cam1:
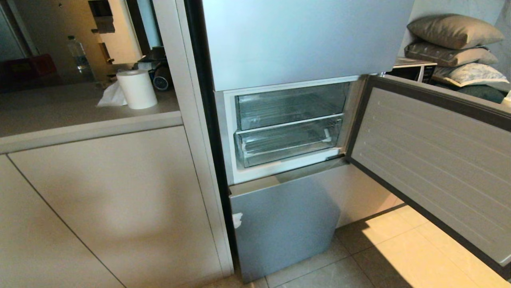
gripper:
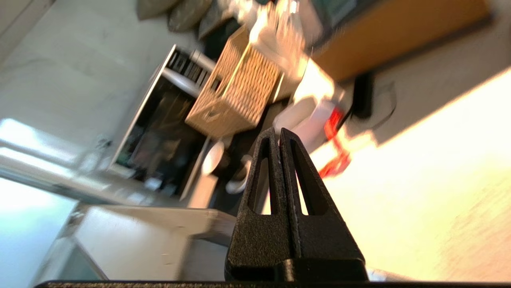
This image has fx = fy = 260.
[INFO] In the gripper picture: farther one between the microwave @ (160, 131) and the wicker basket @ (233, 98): the microwave
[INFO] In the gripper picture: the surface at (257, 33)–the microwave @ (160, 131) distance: 19.4 inches
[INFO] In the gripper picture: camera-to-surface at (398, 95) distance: 18.2 inches
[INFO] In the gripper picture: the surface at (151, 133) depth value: 35.8 inches
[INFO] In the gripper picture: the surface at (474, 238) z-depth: 11.5 inches
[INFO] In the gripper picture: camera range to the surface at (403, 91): 18.0 inches
